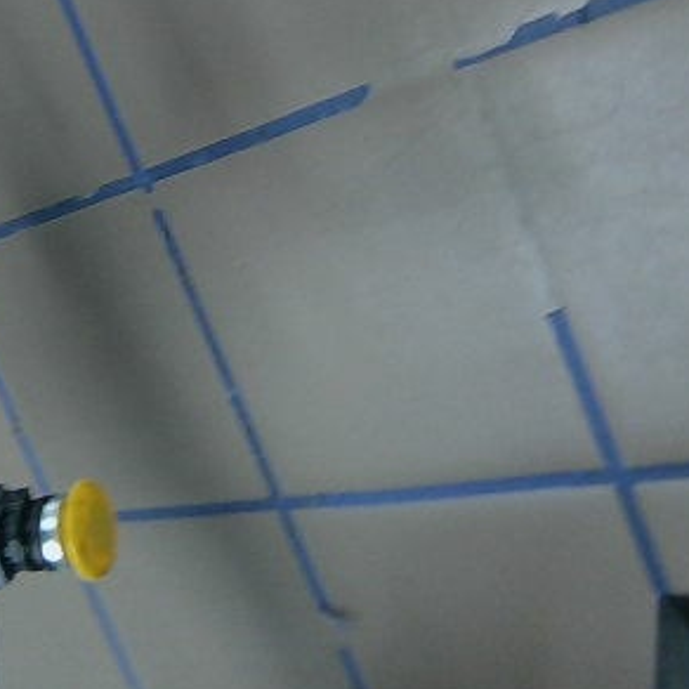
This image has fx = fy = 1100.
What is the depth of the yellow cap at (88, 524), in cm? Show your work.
Actual size: about 4.3 cm
Endpoints: (88, 480), (88, 581)
Size in pixels = 581 - 480 = 101 px
Distance = focal length * actual size / size in pixels = 1100 * 4.3 / 101 = 46.8 cm
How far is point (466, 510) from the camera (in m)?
0.655
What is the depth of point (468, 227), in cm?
59.2
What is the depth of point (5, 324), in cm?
85.6
